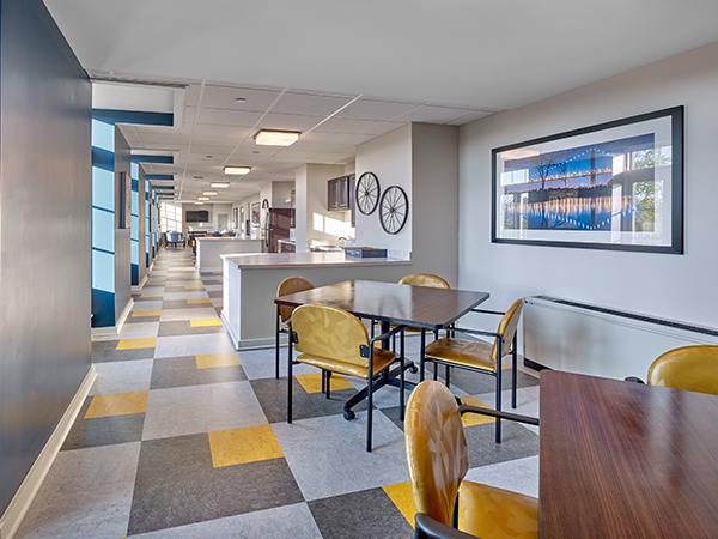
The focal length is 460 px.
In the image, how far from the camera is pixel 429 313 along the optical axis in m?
2.72

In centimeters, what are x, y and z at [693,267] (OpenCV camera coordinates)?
(222, -1, 306)

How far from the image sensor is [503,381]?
3.66 metres

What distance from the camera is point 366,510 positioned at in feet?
6.57

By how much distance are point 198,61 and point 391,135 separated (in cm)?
282

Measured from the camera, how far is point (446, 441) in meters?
1.19

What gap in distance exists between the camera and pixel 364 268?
5.16 metres

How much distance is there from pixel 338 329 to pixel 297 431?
736 mm

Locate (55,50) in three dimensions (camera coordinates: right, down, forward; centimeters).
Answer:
(-171, -123, 260)

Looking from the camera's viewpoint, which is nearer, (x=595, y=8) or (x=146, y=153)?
(x=595, y=8)

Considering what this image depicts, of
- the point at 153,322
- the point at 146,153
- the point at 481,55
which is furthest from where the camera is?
the point at 146,153

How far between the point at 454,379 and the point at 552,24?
2.57 m

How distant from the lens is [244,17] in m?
2.61

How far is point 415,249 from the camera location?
529cm

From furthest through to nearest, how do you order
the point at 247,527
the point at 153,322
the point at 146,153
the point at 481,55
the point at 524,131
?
the point at 146,153 → the point at 153,322 → the point at 524,131 → the point at 481,55 → the point at 247,527

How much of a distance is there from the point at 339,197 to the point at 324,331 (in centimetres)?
569

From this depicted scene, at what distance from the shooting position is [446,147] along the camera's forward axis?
17.6 ft

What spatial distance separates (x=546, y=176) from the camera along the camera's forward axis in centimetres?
418

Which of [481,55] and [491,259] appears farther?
[491,259]

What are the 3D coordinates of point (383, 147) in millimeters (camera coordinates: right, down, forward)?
(312, -1542, 5848)

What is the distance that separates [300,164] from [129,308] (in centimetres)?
394

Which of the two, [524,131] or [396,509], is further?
[524,131]

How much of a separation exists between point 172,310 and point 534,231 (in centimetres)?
498
